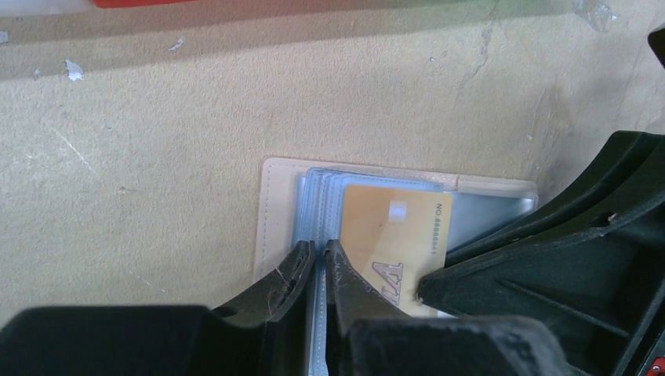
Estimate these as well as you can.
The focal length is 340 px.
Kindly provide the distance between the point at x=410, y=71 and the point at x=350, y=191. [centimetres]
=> Somewhere around 6.8 centimetres.
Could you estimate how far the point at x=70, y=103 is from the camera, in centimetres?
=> It's about 12.2 centimetres away.
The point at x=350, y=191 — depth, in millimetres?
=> Approximately 151 millimetres.
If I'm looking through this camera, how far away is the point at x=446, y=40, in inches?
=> Depth: 6.7 inches.
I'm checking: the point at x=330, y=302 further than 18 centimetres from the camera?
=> No.
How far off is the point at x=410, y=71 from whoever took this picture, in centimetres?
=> I'd say 16.6 centimetres.
